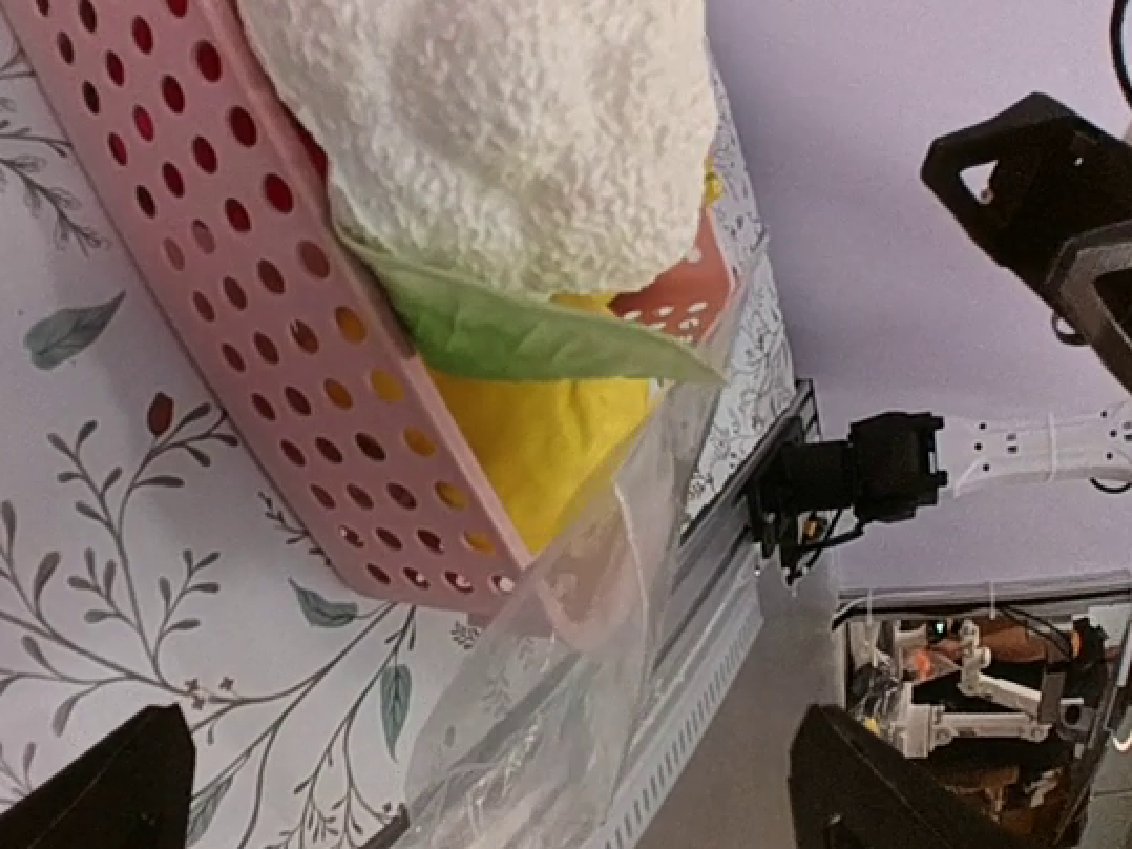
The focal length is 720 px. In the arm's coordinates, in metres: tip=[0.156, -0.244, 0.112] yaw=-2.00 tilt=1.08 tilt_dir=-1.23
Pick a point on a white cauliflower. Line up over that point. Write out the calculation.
White cauliflower: at (488, 59)
Spot straight below the gripper: (140, 651)
Offset right in the image ≈ -0.017 m, after correcting for the viewing angle (in raw pixels, the point is right of the landing spot)
Offset up in the image ≈ 0.095 m
Image right, in the arm's axes = (cos(yaw), sin(yaw)) = (cos(-2.00), sin(-2.00)) = (-0.416, -0.909)
Image up, in the arm's axes = (-sin(yaw), cos(yaw)) = (0.909, -0.416)
Move = offset right × image right + offset up × image up = -0.017 × (-0.416, -0.909) + 0.095 × (0.909, -0.416) = (0.093, -0.024) m
Target = tip + move = (0.156, -0.244) + (0.093, -0.024) = (0.249, -0.268) m
Length of the move = √(0.093² + (-0.024)²) = 0.096 m
Lined up before the move (within 0.02 m)? 0.096 ≥ 0.02, so no
